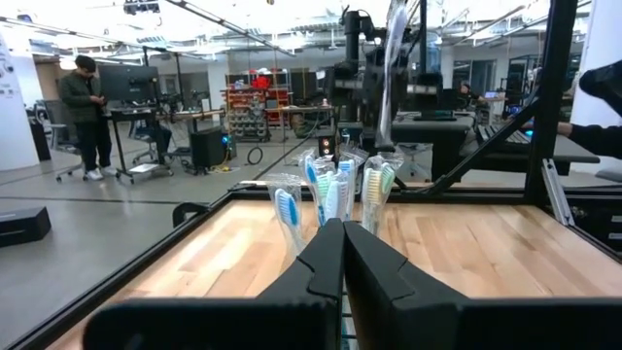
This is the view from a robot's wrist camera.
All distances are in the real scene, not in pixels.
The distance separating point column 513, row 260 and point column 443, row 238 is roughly 114 mm.
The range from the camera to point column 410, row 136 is 1043 mm.
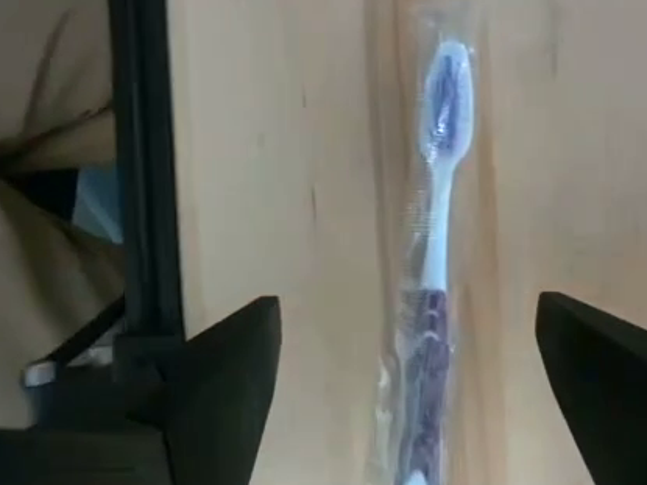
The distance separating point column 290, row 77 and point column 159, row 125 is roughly 45 mm.
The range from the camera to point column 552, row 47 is 128 mm.
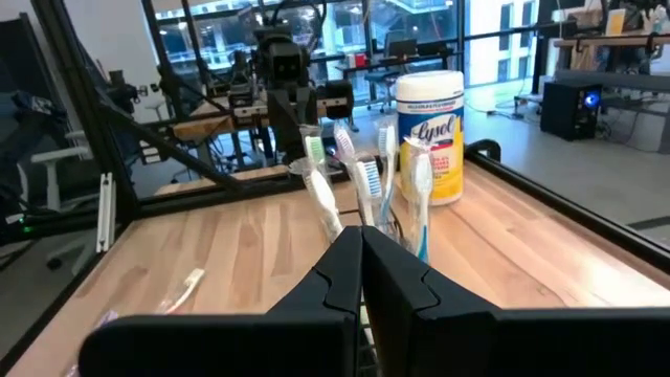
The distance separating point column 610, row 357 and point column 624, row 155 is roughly 3329 mm.
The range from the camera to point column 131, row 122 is 623 mm.
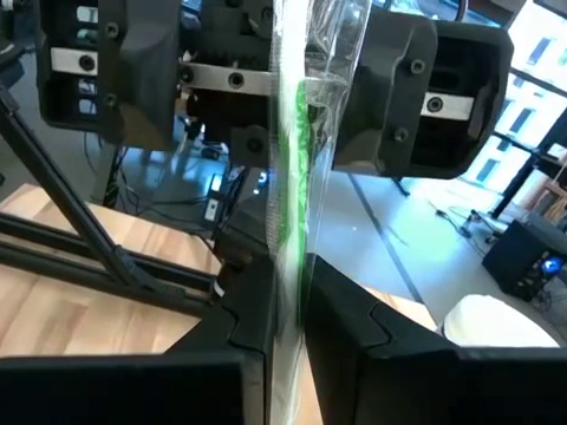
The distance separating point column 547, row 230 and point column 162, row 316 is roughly 3423 mm.
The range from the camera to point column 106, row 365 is 33 mm.
